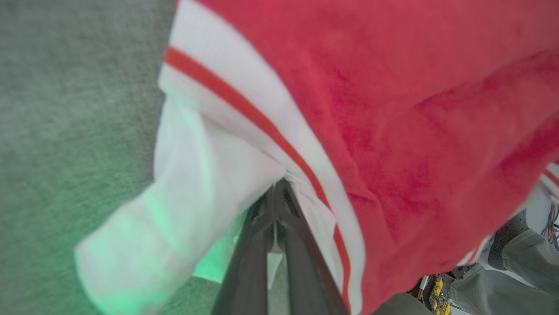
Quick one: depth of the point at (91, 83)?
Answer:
68 mm
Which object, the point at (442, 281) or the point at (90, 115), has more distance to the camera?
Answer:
The point at (442, 281)
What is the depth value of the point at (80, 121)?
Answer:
70 mm
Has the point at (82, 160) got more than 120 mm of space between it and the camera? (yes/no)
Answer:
No
